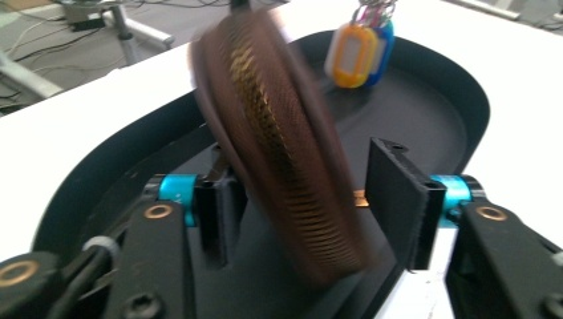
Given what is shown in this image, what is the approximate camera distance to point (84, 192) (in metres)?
0.143

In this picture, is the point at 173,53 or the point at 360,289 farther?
the point at 173,53

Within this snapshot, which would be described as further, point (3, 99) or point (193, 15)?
point (193, 15)

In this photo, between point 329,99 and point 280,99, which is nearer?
point 280,99

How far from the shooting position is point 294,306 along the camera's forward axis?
0.131 meters

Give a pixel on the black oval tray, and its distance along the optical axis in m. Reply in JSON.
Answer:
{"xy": [440, 120], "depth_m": 0.224}

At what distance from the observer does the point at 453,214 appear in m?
0.080

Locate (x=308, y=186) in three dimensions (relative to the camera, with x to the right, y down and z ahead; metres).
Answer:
(0.009, 0.009, 0.097)

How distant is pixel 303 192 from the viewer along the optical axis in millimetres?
98

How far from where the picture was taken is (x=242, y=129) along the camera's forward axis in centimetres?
8.8

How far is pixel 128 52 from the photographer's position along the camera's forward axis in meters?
0.953

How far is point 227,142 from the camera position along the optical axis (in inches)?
3.22

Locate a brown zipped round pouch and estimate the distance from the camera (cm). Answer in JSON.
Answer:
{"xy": [286, 152], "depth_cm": 9.2}

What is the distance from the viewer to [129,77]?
0.831 feet

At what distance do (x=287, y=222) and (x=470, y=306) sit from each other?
2.24 inches

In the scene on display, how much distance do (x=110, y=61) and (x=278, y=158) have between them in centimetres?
162.5

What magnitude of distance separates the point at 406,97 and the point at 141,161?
0.684ft

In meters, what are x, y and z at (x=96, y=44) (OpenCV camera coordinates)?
(-0.971, -0.602, 1.497)

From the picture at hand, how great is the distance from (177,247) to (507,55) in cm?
38.4
